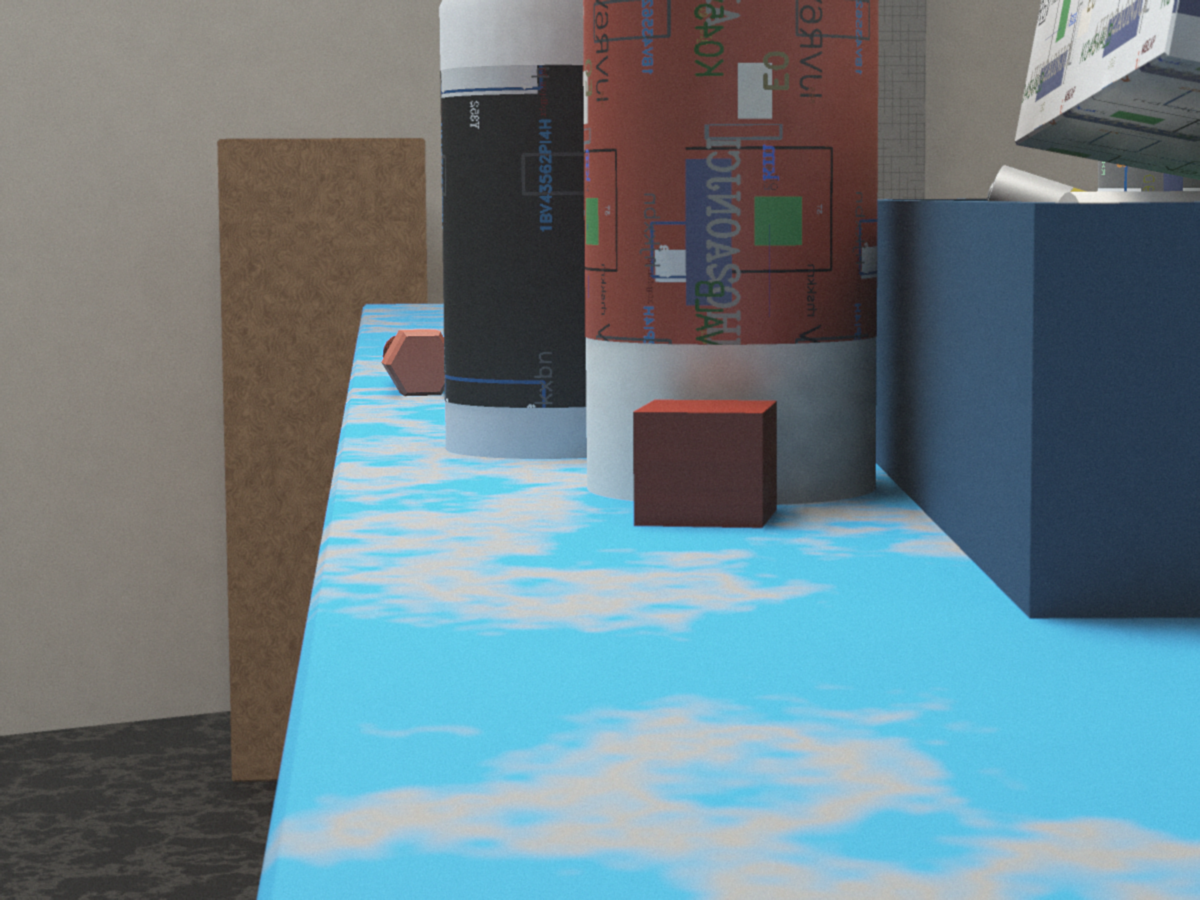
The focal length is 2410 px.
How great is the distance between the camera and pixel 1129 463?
434 mm

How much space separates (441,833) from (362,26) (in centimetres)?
387.9

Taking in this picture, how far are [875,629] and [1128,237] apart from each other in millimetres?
83

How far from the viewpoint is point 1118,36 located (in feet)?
1.731

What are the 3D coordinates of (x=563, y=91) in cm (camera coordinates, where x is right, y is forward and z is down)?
(-1.1, 69.7, -10.4)

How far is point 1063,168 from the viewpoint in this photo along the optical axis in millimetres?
4783

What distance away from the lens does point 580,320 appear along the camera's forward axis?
70.6 cm

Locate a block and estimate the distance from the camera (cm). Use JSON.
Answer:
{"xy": [705, 463], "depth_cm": 55.8}

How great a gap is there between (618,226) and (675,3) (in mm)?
57

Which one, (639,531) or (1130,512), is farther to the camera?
(639,531)

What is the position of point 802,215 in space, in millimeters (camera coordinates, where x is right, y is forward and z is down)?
(50, 594, -58)

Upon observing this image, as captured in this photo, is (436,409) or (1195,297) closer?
(1195,297)

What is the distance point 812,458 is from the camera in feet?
1.976

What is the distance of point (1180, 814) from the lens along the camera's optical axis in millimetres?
299

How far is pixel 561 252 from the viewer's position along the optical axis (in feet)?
2.304

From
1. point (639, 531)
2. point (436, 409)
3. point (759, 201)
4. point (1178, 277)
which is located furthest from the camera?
point (436, 409)

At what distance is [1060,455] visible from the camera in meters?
0.434

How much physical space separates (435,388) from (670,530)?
390 millimetres
